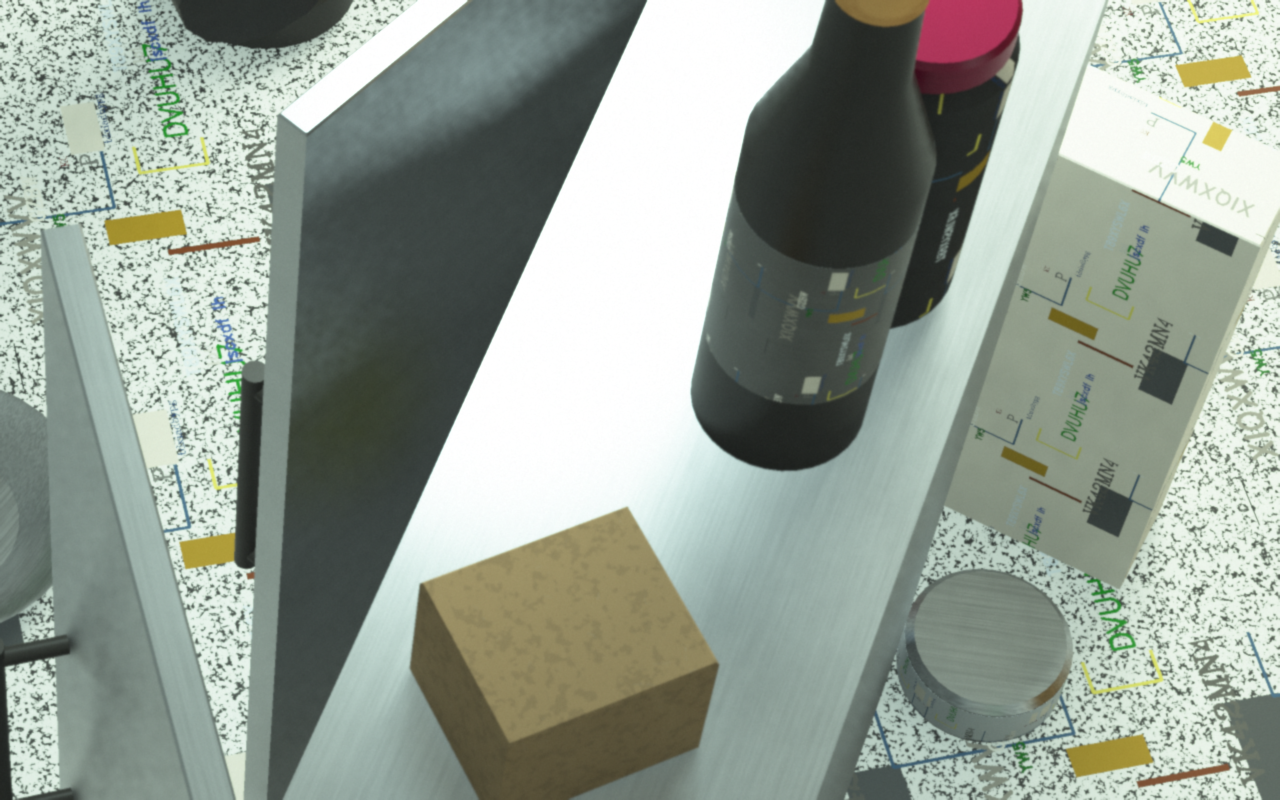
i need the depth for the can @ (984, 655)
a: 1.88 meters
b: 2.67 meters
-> a
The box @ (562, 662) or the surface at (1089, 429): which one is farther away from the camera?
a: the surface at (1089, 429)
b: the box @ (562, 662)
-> a
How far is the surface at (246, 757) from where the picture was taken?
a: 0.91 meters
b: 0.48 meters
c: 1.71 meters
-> c
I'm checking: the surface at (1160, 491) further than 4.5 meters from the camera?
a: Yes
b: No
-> b
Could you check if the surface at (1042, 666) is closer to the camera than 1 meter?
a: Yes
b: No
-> b
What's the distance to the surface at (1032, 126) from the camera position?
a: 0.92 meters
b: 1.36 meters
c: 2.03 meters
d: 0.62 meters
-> b
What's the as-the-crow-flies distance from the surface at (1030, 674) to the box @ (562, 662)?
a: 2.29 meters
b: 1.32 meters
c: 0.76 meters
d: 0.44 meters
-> c
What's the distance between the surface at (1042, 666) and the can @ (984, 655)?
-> 0.03 meters
